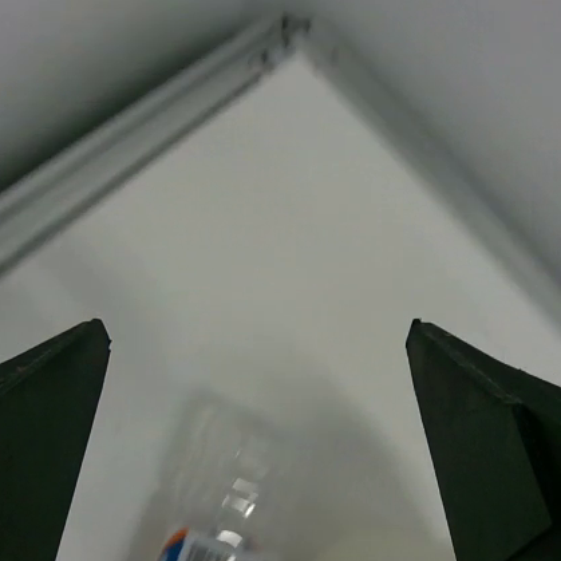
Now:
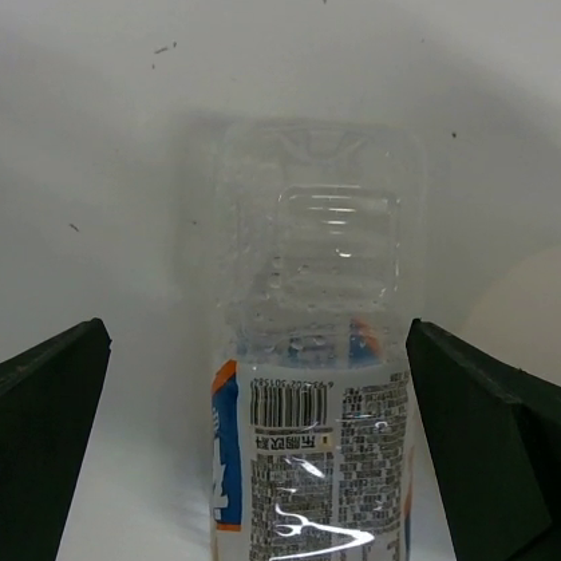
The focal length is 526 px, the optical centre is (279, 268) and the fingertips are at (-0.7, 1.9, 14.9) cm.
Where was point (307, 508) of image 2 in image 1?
out of view
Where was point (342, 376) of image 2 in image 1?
[237, 555]
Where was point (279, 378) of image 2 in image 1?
[206, 545]
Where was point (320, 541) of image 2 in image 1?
out of view
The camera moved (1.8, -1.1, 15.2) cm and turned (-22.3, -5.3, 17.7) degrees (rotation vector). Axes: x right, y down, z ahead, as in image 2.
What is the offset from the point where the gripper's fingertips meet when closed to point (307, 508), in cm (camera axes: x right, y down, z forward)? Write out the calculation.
Match in image 1: out of view, so can't triangulate
Depth ≈ 15.3 cm
Right of the camera = (x - centre x) · depth / focal length = (307 - 279) · 15.3 / 526 = 0.8 cm
Down from the camera = (y - centre y) · depth / focal length = (508 - 268) · 15.3 / 526 = 7.0 cm
Offset = (right, down, depth) - fingertips = (0.8, 7.0, 15.3) - (-0.7, 1.9, 14.9) = (1.5, 5.1, 0.4) cm
Between the fingers? no
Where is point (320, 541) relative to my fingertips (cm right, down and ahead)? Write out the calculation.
Match in image 1: out of view, so can't triangulate
Depth ≈ 15.3 cm
Right of the camera = (x - centre x) · depth / focal length = (320 - 279) · 15.3 / 526 = 1.2 cm
Down from the camera = (y - centre y) · depth / focal length = (541 - 268) · 15.3 / 526 = 7.9 cm
Offset = (right, down, depth) - fingertips = (1.2, 7.9, 15.3) - (-0.7, 1.9, 14.9) = (1.9, 6.0, 0.4) cm
Between the fingers? no
